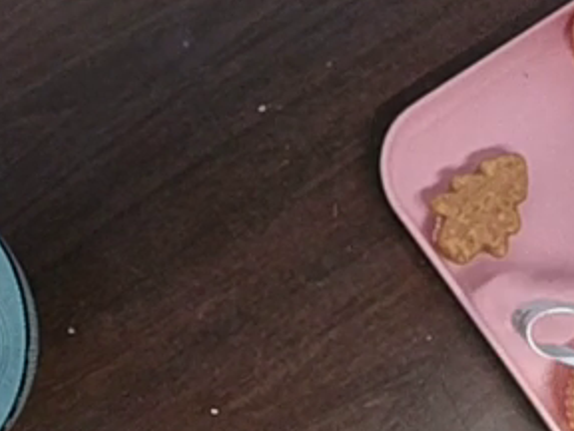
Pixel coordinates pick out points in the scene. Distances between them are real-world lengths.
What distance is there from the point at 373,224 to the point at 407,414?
8.3 cm

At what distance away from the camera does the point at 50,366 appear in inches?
10.97

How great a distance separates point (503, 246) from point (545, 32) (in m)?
0.109

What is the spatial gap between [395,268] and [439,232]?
0.081 feet

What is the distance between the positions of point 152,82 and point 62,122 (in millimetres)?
46

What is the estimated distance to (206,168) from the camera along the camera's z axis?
0.296m

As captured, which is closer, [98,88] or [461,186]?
[461,186]

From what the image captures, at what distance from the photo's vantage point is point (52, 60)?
12.10 inches

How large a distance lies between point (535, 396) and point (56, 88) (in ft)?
0.844

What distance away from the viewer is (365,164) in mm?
296

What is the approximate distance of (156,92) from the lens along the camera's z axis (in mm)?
303

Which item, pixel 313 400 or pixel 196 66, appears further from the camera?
pixel 196 66

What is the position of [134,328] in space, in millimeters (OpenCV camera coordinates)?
(-66, 48, 282)

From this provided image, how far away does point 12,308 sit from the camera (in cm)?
25.0

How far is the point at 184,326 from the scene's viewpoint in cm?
28.2

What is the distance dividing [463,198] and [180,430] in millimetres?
156

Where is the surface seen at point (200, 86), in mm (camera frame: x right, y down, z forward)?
(-40, -59, 304)

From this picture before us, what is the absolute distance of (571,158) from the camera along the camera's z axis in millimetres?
293

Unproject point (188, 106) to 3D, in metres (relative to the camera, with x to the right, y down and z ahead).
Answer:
(-0.045, -0.049, 0.302)

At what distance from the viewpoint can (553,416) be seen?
0.875 ft

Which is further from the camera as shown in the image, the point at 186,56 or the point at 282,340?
the point at 186,56
